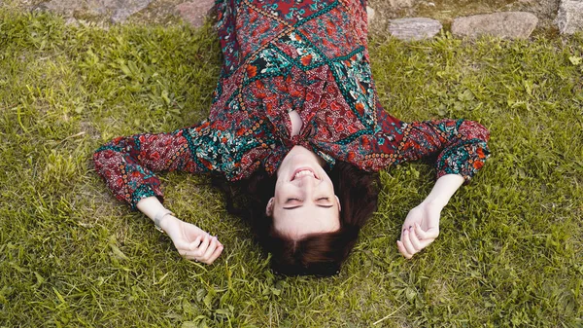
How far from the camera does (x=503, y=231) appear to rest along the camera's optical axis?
11.8 ft

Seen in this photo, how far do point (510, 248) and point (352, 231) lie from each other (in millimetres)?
1122

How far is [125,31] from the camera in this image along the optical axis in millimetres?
4578

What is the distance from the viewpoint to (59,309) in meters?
3.24

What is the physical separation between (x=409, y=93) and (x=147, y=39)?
2312 millimetres

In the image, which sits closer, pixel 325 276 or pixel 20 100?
pixel 325 276

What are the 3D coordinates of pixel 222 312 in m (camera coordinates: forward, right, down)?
(3.31, -0.44, 0.95)

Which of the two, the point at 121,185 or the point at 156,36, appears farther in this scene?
the point at 156,36

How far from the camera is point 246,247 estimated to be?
358cm

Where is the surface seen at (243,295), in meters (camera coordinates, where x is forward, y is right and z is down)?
(3.39, -0.31, 0.85)

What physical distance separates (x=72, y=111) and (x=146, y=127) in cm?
61

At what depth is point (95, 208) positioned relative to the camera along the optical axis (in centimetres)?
369

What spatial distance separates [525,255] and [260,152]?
193 cm

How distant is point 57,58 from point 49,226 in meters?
1.63

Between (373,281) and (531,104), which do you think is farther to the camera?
(531,104)

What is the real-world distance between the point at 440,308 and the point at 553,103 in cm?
200

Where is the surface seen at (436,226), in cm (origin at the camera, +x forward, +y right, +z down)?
(341, 95, 41)

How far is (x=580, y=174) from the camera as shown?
3.85m

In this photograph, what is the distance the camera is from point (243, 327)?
10.7ft

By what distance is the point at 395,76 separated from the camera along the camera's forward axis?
4445 mm

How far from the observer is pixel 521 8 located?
4.85 metres
